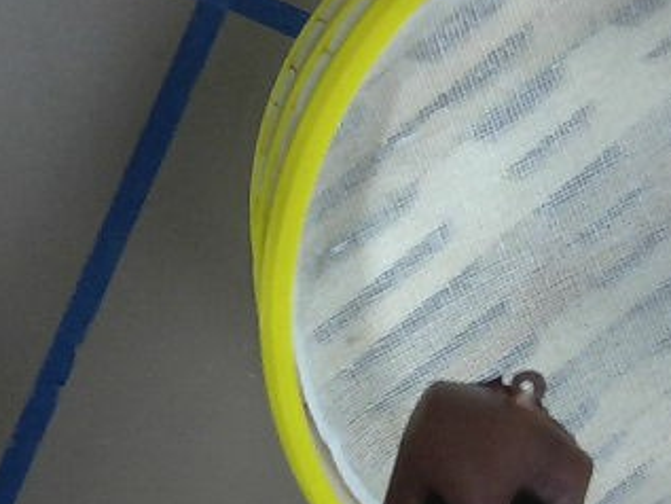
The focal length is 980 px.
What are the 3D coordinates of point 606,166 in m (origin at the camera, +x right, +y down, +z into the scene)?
(0.076, -0.024, 0.269)

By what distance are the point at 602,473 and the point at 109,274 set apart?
0.583 feet

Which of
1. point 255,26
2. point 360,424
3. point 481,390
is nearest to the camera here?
point 481,390

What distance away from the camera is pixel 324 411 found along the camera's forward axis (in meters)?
0.27

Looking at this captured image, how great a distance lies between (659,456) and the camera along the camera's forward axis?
0.958 ft

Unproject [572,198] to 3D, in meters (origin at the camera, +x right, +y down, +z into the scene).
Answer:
(0.067, -0.015, 0.271)

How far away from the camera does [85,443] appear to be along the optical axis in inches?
14.24

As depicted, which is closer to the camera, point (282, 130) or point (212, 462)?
point (282, 130)

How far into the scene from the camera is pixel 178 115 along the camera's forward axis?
337 mm

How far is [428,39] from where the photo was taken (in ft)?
0.82

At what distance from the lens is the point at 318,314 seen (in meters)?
0.27

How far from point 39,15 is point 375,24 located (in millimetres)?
150

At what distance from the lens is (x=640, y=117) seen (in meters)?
0.27

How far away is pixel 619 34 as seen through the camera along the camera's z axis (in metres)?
0.26

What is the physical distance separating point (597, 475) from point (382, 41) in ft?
0.49

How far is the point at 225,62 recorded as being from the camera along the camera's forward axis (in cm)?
33.4

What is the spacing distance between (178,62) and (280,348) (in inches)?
5.29

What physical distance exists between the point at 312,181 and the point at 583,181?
0.283ft

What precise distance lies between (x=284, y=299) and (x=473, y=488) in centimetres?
10.0

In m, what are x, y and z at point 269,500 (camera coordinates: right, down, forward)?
(-0.024, 0.093, 0.375)

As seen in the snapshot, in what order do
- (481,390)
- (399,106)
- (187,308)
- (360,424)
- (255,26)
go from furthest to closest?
1. (187,308)
2. (255,26)
3. (360,424)
4. (399,106)
5. (481,390)

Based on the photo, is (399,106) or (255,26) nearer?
(399,106)

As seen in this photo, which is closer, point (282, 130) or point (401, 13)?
point (401, 13)
